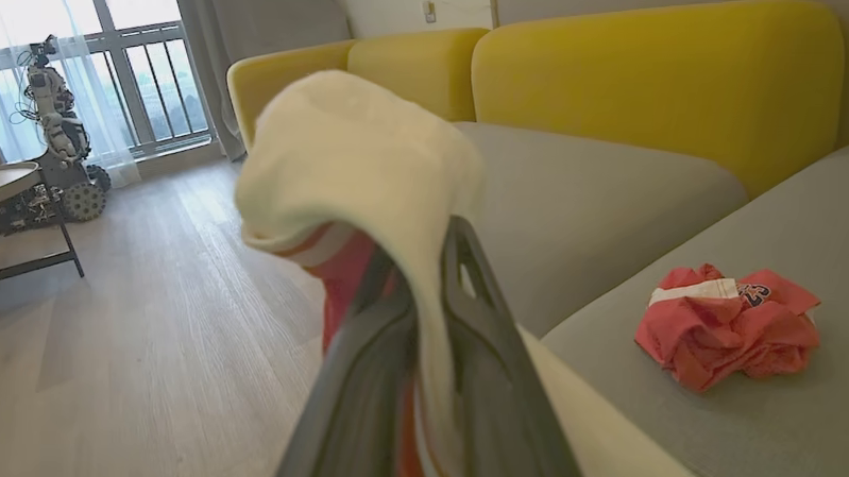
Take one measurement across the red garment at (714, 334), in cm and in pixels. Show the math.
Actual size: about 16.0 cm
Edge pixels: (643, 349), (806, 315)
Size in the image = sqrt((806 - 643)^2 + (349 - 315)^2) = 167 px
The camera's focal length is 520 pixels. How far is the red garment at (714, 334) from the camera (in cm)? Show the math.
Distance = focal length * actual size / size in the image = 520 * 16.0 / 167 = 49.8 cm
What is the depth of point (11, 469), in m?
1.070
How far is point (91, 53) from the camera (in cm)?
322.3
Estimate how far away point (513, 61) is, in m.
1.757
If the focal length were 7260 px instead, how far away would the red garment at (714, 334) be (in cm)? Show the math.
Distance = focal length * actual size / size in the image = 7260 * 16.0 / 167 = 695.6 cm
